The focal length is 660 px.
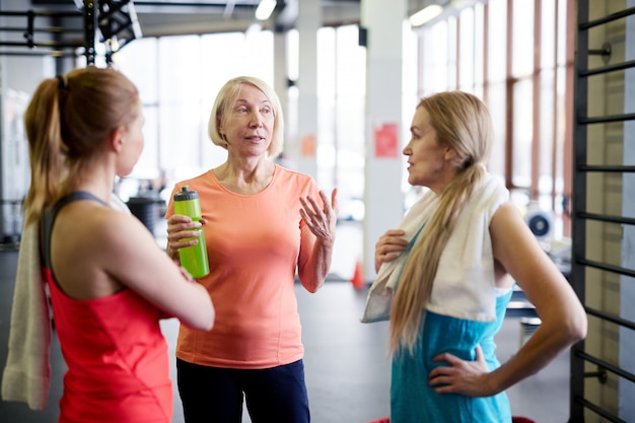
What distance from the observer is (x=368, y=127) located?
7066mm

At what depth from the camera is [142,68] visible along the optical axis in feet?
51.8

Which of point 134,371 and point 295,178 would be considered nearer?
point 134,371

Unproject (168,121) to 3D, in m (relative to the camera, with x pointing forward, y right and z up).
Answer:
(15.80, -3.53, 2.15)

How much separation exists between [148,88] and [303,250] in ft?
48.2

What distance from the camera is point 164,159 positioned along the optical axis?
51.6ft

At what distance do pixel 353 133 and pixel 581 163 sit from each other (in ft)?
40.0

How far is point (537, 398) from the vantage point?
377 cm

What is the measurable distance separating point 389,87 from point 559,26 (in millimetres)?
2987

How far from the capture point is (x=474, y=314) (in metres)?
1.30

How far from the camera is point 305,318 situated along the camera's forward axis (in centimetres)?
567

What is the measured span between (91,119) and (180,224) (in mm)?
472

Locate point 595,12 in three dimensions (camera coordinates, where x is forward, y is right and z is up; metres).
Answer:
(2.90, 1.22, 0.87)

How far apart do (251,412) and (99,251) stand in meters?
0.84

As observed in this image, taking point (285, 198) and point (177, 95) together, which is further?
point (177, 95)

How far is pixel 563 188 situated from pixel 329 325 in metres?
4.38

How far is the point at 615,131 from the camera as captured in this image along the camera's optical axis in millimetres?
2883

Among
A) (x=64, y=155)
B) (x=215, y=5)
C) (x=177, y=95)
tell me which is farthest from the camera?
(x=177, y=95)

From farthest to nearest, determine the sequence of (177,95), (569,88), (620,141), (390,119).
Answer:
1. (177,95)
2. (569,88)
3. (390,119)
4. (620,141)

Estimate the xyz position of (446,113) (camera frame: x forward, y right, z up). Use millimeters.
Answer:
(1370, 267, 203)

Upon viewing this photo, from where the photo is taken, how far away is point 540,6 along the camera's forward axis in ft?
29.5

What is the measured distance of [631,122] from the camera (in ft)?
9.15

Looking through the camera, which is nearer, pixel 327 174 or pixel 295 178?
pixel 295 178
